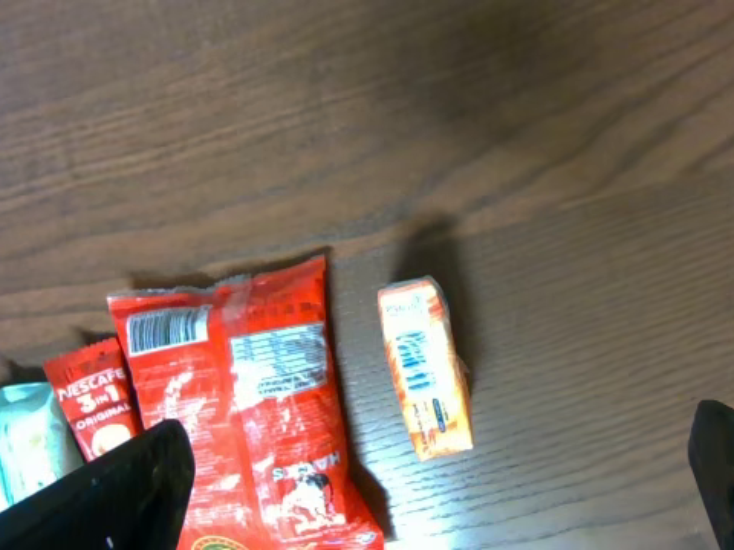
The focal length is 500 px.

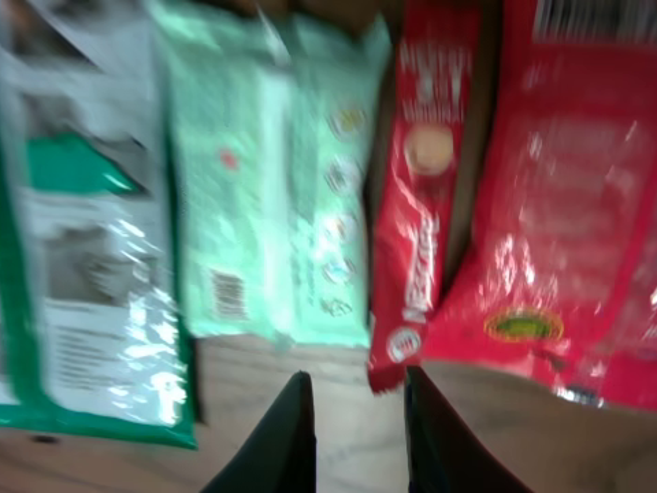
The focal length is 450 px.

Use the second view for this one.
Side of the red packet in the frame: right.
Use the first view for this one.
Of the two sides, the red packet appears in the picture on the left.
